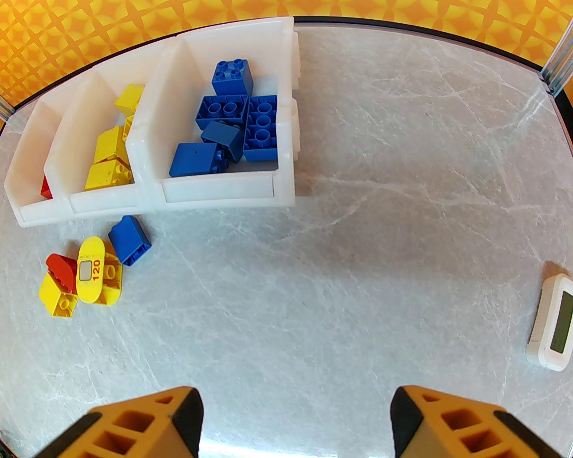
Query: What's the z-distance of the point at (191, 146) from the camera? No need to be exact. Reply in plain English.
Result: The distance between the camera and the point at (191, 146) comes out to 239mm.
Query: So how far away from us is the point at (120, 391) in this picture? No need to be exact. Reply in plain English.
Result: The distance from the camera to the point at (120, 391) is 231mm.
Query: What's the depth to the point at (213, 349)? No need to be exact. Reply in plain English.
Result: From the lens, the point at (213, 349) is about 232mm away.
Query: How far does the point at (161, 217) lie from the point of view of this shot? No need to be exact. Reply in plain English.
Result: The point at (161, 217) is at a depth of 267mm.
